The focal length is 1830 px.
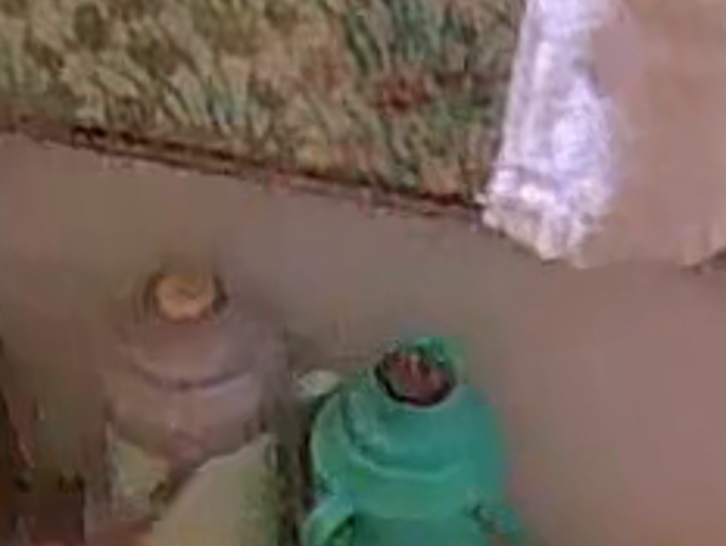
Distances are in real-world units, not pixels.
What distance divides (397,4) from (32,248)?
14.39 inches

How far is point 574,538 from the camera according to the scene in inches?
61.91

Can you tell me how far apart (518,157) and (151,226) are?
79.9 cm

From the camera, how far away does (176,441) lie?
1.501m

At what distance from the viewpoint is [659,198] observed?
2.080ft

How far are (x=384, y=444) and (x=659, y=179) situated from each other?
0.824 meters

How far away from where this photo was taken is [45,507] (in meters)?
1.511

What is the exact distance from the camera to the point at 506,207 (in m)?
0.654

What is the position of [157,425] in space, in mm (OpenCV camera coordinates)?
(-168, 125, 1493)

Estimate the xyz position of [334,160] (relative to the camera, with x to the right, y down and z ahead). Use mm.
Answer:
(-21, -85, 1379)

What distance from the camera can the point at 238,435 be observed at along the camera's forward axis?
1.504 metres

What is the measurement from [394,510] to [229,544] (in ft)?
0.567

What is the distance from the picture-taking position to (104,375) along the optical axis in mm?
1464

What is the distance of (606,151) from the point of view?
1.978ft

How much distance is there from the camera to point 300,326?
1483 mm

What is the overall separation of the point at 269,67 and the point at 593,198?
0.726 m

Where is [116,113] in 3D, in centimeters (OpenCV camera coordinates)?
(-18.9, -12.2, 139.5)
